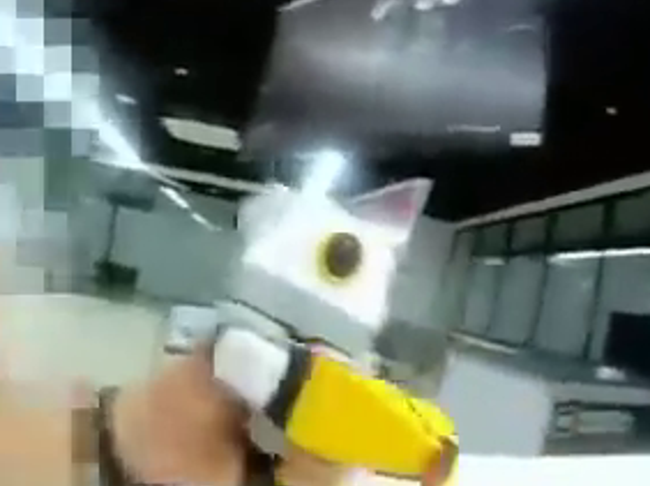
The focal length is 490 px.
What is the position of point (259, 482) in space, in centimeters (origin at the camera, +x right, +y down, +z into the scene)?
(-3.7, 11.7, 22.1)

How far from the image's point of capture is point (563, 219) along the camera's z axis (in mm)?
4518

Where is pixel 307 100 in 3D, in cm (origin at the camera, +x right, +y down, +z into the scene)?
(-3.5, -24.1, 80.3)

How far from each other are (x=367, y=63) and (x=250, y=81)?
3.325 m

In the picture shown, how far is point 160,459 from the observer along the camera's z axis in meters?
0.219

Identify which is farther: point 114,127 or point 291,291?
point 114,127

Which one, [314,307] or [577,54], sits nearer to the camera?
[314,307]

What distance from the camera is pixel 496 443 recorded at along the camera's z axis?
2124 mm

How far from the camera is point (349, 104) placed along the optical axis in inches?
28.82

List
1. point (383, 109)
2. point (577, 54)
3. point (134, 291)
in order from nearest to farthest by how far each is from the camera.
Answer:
1. point (383, 109)
2. point (577, 54)
3. point (134, 291)

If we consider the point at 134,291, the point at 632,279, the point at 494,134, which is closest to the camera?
the point at 494,134

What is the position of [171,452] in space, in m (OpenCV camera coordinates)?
(-0.079, 0.100, 0.216)

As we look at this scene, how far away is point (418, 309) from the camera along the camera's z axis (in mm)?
5077

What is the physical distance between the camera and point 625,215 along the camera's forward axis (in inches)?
144.21

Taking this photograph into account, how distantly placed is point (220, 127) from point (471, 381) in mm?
3680

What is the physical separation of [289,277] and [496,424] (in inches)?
90.67

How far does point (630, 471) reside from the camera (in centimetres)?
59.7

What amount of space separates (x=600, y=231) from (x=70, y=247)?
5154mm

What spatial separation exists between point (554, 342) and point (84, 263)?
470.6 cm

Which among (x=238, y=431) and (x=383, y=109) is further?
(x=383, y=109)

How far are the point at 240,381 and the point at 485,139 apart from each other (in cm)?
48.7

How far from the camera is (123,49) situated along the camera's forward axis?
3.542 metres

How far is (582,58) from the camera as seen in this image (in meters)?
2.357
